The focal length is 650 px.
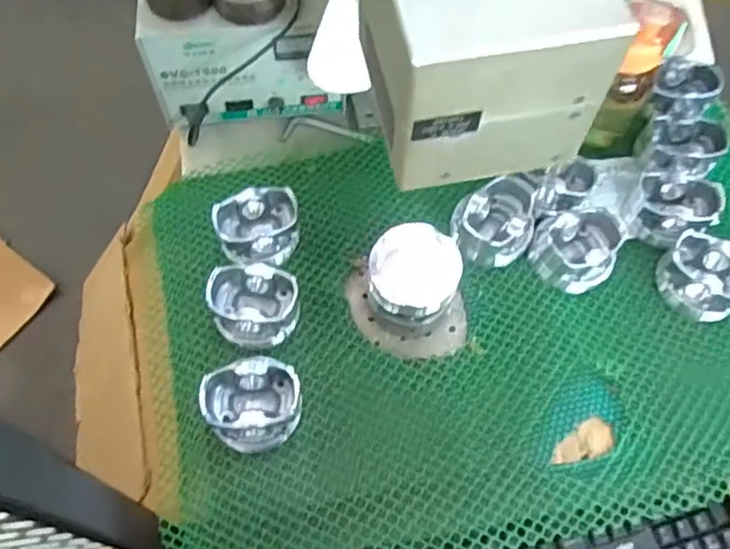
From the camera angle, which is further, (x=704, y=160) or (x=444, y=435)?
(x=704, y=160)

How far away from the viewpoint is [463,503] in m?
0.56

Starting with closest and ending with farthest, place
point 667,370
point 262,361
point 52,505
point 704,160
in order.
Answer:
1. point 52,505
2. point 262,361
3. point 667,370
4. point 704,160

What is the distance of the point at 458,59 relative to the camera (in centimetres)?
26.3

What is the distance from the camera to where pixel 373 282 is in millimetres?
573

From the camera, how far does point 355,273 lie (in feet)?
2.13

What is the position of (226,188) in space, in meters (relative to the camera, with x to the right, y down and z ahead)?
(-0.154, -0.095, 0.709)

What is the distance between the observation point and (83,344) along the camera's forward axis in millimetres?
1388

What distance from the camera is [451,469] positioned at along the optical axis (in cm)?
57.0

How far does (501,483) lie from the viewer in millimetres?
569

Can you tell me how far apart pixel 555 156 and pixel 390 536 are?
35.8 centimetres

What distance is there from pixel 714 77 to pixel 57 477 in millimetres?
756

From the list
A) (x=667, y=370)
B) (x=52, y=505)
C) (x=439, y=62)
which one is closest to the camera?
(x=439, y=62)

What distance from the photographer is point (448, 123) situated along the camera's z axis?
294 mm

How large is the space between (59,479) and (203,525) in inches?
5.77

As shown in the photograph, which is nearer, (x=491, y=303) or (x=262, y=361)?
(x=262, y=361)

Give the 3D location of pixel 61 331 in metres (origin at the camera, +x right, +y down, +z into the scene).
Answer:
(-0.682, 0.128, 1.437)

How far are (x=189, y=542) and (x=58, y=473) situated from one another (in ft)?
0.50

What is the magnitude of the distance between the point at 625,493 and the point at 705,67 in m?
0.48

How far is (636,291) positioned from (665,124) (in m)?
0.19

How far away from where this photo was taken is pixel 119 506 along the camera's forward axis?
0.51 m

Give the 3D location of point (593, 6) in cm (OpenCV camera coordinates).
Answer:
(9.6, -11.2, 26.9)

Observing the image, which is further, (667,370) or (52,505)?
(667,370)
